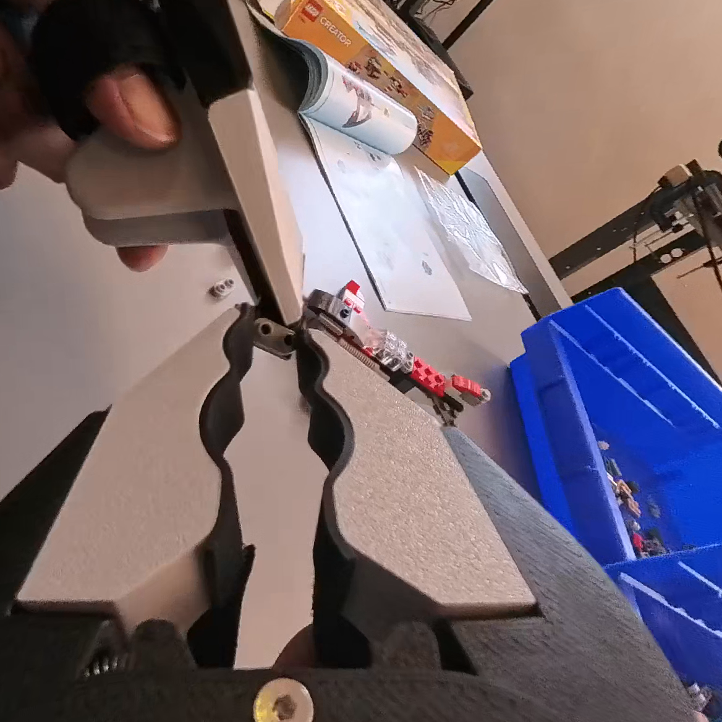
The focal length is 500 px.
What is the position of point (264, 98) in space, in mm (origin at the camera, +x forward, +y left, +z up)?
(394, 81, 209)

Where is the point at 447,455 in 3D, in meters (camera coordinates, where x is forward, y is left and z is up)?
(0.092, -0.014, -0.017)

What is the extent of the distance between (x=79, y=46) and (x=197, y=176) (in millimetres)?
42

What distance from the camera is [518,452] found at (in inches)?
15.85

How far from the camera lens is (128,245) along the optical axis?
16.1 cm

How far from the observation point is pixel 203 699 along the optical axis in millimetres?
49

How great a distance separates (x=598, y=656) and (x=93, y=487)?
7.3cm

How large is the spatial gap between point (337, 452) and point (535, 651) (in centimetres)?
5.0

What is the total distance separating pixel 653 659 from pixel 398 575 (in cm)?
3.1

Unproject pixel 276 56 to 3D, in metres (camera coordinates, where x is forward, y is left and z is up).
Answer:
(0.450, 0.081, 0.276)

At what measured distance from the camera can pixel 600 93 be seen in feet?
8.911

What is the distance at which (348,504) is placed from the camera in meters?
0.079

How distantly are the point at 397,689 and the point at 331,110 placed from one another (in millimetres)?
444

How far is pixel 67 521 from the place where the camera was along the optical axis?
2.66 inches

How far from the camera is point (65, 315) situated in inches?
7.14

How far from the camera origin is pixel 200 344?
0.113 meters

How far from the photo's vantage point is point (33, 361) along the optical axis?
164mm
